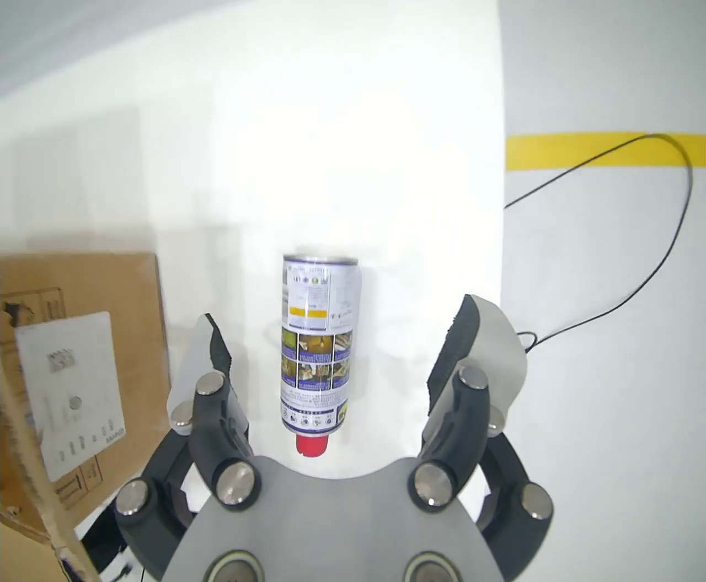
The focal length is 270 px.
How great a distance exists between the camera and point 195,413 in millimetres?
81

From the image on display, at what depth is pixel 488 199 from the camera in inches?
9.58

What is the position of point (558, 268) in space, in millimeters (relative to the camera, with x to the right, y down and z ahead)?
(598, -59, 745)

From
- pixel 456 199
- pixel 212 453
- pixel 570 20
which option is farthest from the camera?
pixel 570 20

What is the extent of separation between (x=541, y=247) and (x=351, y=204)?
73.2 centimetres

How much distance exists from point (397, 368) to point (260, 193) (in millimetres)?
227

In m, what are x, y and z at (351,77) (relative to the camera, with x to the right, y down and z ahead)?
(0.003, -0.194, 0.238)

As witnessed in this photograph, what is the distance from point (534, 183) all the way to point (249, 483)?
926 millimetres

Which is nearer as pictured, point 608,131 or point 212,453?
point 212,453

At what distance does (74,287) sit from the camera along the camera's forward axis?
0.216m

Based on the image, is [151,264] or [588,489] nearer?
[151,264]

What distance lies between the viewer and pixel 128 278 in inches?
10.56

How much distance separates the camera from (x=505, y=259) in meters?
0.761

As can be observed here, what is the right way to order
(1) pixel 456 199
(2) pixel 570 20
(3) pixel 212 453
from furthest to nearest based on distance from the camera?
(2) pixel 570 20
(1) pixel 456 199
(3) pixel 212 453

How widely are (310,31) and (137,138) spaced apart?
0.689ft

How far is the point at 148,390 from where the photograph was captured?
29.5 centimetres

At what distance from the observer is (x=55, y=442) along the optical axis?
196 mm

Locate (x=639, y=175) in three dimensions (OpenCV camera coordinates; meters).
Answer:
(0.817, -0.320, 0.686)

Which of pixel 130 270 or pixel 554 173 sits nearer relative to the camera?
pixel 130 270

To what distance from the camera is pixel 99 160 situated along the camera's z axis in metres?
0.286

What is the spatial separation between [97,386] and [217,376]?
0.790 feet

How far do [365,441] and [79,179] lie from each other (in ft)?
1.463

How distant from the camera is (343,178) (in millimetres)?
255
